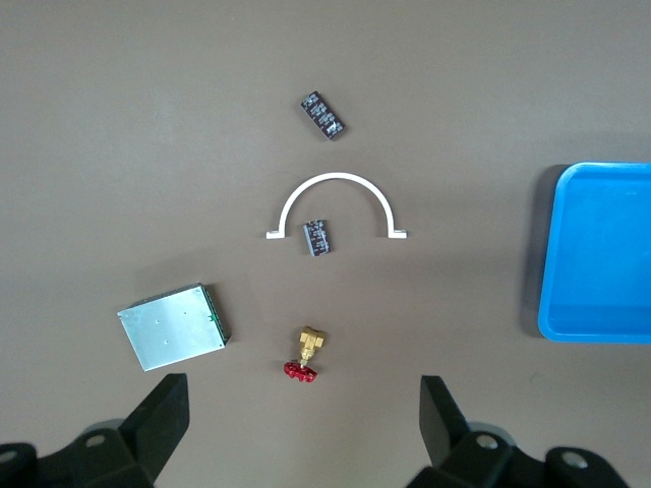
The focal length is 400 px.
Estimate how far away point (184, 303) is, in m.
0.56
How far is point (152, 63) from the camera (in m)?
0.53
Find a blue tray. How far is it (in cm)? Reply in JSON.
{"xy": [595, 299], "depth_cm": 59.9}
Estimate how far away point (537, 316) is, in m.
0.61
